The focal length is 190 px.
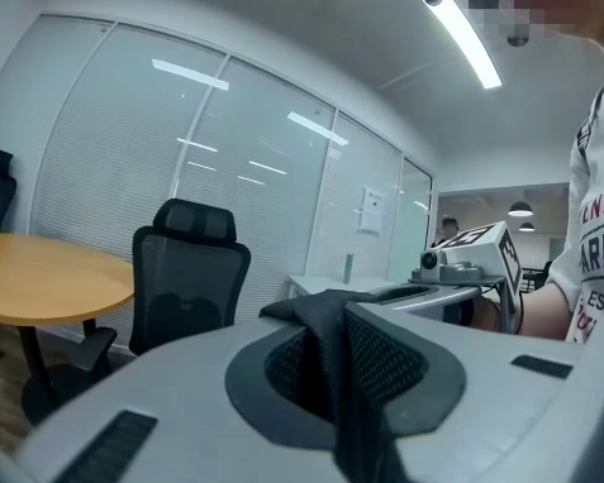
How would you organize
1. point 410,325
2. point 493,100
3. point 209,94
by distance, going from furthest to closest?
point 493,100
point 209,94
point 410,325

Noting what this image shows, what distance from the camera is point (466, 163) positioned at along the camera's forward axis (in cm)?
198.8

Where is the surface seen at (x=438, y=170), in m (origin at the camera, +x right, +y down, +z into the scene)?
(2.119, -1.086, 2.352)

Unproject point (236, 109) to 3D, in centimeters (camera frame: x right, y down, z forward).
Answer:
(-51.0, -92.0, 116.9)

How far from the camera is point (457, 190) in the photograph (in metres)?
2.134

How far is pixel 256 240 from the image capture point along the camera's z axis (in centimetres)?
137.4

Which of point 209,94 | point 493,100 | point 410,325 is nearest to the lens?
point 410,325

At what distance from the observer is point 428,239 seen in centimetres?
237.9

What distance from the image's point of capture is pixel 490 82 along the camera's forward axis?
0.810m

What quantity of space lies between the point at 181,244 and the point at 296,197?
89.7 centimetres

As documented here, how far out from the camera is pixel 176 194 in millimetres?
1114

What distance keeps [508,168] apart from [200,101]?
3.454 meters

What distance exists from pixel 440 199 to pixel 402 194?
1.252 metres

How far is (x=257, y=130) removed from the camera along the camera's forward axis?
1260 mm

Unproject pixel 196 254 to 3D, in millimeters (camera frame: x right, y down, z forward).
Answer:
(-454, 65, 808)

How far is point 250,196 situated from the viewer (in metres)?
1.314

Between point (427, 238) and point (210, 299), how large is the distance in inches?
106.46

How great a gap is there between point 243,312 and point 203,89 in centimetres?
161.1

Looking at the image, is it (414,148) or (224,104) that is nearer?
(224,104)

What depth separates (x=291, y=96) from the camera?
1.314m

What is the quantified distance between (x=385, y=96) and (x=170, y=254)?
2.538 meters

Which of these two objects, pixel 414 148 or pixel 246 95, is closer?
pixel 246 95

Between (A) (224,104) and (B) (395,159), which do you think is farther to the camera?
(B) (395,159)
